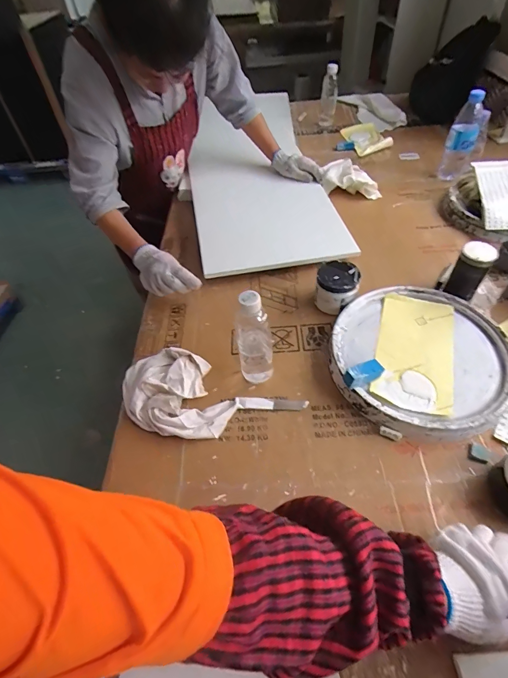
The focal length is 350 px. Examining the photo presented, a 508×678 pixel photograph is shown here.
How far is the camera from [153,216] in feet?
3.518

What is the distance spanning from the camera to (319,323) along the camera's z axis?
0.695 metres

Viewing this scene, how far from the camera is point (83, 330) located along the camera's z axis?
1582mm

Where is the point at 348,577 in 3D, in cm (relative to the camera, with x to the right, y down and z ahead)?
(7.4, 18.6, 27.7)

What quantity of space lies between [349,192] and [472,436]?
678 mm

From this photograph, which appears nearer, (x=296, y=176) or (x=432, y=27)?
(x=296, y=176)

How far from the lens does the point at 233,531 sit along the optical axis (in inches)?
9.63

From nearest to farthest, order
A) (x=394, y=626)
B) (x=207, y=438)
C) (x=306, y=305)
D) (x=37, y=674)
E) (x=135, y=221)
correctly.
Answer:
1. (x=37, y=674)
2. (x=394, y=626)
3. (x=207, y=438)
4. (x=306, y=305)
5. (x=135, y=221)

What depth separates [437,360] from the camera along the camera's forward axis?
0.596 m

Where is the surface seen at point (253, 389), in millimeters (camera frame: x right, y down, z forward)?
(-1, 89, 618)

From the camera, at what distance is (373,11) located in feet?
5.002

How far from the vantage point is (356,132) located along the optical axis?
1168 mm

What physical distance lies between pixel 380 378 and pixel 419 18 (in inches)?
65.77

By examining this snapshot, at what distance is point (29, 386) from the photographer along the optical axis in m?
1.532

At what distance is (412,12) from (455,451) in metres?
1.754

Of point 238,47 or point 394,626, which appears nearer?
point 394,626

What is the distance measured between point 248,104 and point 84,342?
1.185 meters

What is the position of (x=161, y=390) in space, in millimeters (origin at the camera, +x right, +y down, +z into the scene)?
(-152, 84, 583)

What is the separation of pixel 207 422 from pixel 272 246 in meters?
0.716

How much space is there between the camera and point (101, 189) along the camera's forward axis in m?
0.742

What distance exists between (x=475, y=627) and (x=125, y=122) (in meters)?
0.937

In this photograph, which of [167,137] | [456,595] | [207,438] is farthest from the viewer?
[167,137]

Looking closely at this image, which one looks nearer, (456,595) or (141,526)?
(141,526)
